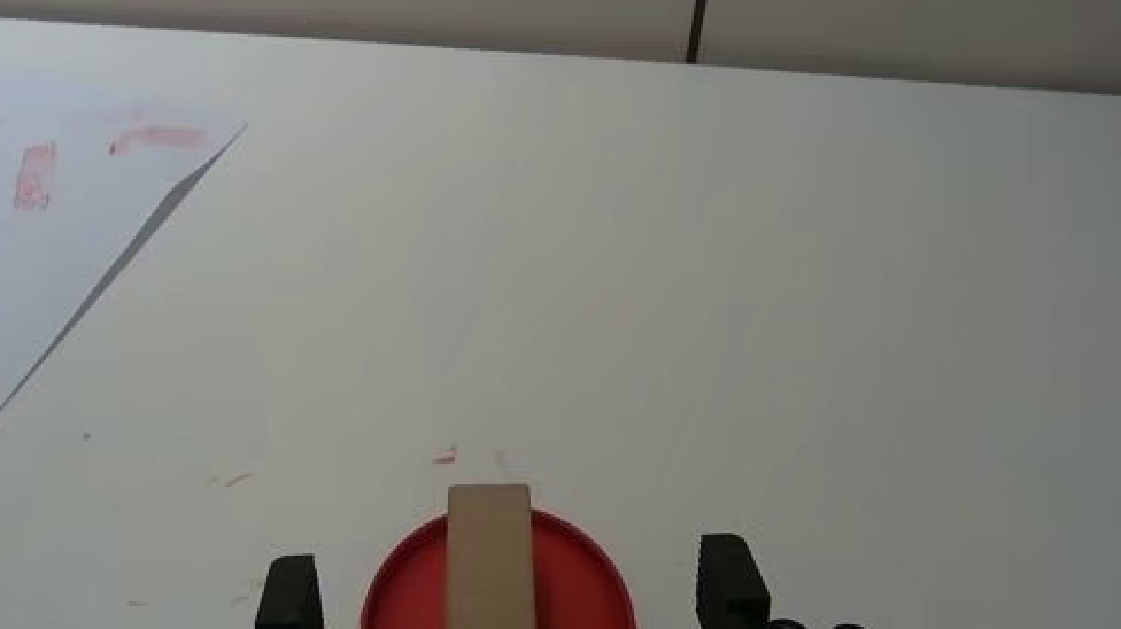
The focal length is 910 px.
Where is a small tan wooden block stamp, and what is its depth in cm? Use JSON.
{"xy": [488, 611], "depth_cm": 18.2}
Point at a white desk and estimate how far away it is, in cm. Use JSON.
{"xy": [832, 297], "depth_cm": 29.1}
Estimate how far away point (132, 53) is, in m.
0.377
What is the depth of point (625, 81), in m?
0.367
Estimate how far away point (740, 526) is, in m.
0.234
